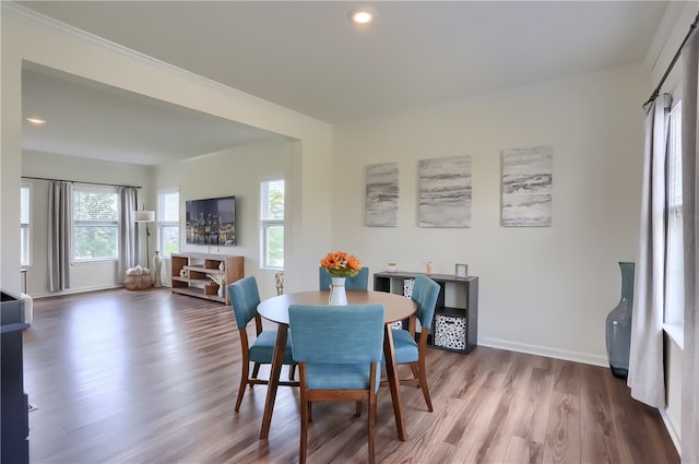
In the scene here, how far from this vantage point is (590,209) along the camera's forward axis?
335 cm

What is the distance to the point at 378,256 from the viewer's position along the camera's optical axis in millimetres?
4594

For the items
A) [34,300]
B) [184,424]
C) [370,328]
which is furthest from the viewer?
[34,300]

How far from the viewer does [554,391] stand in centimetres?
282

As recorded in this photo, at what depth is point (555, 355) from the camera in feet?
11.5

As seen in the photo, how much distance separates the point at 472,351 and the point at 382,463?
6.75ft

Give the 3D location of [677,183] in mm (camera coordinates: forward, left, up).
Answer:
(2344, -2060, 302)

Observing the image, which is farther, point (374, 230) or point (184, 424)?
point (374, 230)

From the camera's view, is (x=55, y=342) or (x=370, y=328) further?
(x=55, y=342)

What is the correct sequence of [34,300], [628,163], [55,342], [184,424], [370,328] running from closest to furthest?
[370,328]
[184,424]
[628,163]
[55,342]
[34,300]

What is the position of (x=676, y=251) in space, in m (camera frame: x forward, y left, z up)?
(2.38, -2.09, -0.13)

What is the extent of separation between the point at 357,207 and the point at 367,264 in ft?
2.41

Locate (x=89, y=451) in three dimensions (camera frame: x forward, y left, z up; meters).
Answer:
(2.07, 1.44, -1.22)

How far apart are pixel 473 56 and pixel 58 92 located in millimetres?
3953

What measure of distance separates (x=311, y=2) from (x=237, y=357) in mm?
2999

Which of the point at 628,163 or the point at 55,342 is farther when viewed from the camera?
the point at 55,342

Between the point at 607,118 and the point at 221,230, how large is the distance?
5605 millimetres

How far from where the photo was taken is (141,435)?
87.7 inches

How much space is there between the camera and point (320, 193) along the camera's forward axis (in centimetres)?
483

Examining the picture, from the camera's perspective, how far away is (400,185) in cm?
441

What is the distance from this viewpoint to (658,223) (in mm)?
2420

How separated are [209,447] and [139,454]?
0.36 metres

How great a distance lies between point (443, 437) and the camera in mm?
2219
